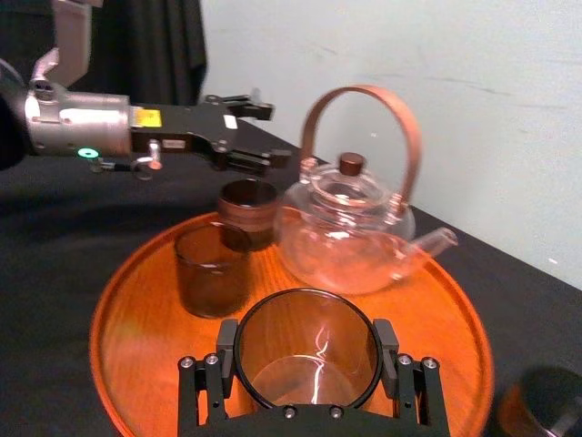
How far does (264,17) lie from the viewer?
71.8 cm

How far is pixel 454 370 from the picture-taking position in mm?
285

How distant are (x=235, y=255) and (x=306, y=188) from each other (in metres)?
0.10

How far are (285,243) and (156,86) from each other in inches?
30.54

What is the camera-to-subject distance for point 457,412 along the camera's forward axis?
253 mm

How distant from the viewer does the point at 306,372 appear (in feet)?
0.65

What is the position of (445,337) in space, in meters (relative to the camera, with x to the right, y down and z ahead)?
(0.134, 0.100, 0.314)

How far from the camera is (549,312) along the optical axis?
35.7 centimetres

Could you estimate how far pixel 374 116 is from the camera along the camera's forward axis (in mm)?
568

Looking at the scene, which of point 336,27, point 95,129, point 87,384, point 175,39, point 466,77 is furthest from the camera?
point 175,39

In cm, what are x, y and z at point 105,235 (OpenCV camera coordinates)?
(-21.9, 1.3, 41.6)

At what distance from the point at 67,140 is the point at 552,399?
1.385 feet

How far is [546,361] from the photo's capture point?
11.95 inches

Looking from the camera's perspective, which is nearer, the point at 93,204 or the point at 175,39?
the point at 93,204

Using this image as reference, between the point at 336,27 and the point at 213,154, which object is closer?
the point at 213,154

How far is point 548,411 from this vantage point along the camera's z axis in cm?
24.3

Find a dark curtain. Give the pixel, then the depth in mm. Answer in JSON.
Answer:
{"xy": [173, 45], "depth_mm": 897}

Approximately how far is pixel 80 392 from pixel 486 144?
488mm
